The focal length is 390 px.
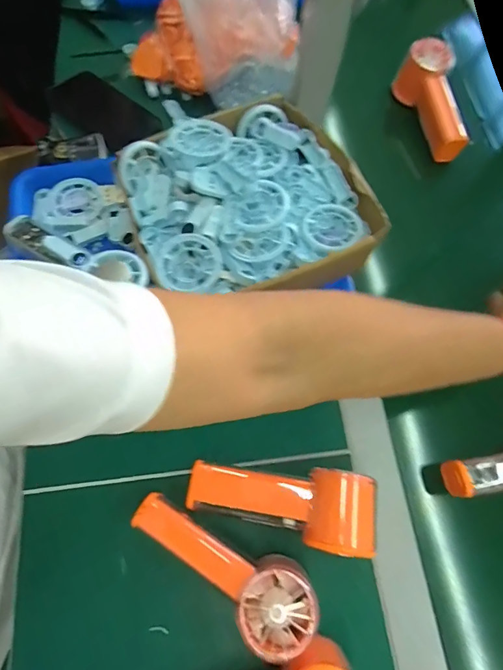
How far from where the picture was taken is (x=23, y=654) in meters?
0.30

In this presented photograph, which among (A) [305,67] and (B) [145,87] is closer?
(A) [305,67]

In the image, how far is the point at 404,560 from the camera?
46.1cm

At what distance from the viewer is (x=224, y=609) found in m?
0.34

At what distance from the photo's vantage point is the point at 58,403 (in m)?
0.14

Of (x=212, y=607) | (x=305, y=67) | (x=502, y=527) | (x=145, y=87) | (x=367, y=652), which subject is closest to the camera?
(x=367, y=652)

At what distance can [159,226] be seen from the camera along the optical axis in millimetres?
370

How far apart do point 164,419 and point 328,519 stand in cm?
18.8

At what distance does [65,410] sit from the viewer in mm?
138

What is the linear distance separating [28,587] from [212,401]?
0.27 m

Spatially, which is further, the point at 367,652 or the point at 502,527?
the point at 502,527

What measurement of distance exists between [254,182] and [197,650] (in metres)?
0.41

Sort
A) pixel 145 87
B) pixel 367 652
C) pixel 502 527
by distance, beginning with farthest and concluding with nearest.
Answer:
pixel 502 527
pixel 145 87
pixel 367 652

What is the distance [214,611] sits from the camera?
13.36 inches

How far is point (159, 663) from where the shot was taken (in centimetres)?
31.9

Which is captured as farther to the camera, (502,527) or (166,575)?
(502,527)

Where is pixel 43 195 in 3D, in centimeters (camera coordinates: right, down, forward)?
(-23.2, -15.5, 43.3)

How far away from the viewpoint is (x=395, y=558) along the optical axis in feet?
1.51

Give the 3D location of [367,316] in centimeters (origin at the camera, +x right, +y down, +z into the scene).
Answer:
(6.5, -1.0, 21.8)

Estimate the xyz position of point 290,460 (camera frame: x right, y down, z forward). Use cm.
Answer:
(3.7, 11.9, 36.7)

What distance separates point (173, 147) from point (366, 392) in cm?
29.6

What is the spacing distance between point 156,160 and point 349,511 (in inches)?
14.19

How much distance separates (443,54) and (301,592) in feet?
1.98
